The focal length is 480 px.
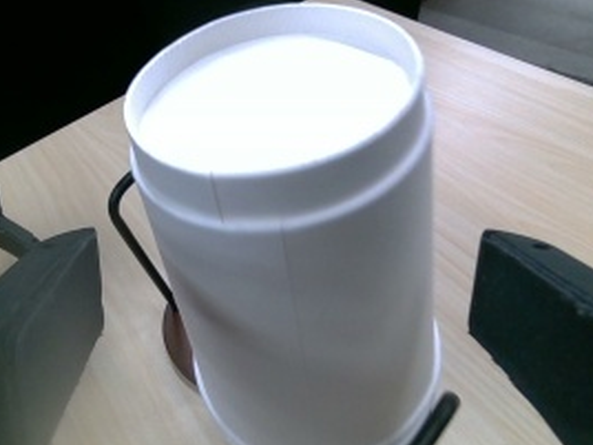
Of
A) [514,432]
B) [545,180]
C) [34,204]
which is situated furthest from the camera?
[34,204]

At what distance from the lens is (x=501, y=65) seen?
0.512 metres

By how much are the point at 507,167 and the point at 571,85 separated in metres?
0.135

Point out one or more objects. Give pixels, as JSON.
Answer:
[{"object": "top cup", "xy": [284, 233]}]

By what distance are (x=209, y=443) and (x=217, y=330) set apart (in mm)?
199

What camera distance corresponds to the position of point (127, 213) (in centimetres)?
42.6

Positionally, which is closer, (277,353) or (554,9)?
(277,353)

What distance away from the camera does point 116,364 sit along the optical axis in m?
0.329

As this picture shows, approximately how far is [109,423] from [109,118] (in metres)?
0.352

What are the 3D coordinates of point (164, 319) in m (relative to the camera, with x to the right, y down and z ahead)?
(-0.095, 0.070, 0.336)

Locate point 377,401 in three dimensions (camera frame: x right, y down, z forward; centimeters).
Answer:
(2.3, 5.2, 14.3)

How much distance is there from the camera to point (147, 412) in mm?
305

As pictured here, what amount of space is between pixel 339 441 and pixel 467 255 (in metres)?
0.247

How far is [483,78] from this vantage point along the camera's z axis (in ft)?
1.642

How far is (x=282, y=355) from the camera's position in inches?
4.87

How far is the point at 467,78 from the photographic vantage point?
50.3cm

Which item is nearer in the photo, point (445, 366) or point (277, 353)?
point (277, 353)

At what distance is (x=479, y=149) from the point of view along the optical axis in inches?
17.08
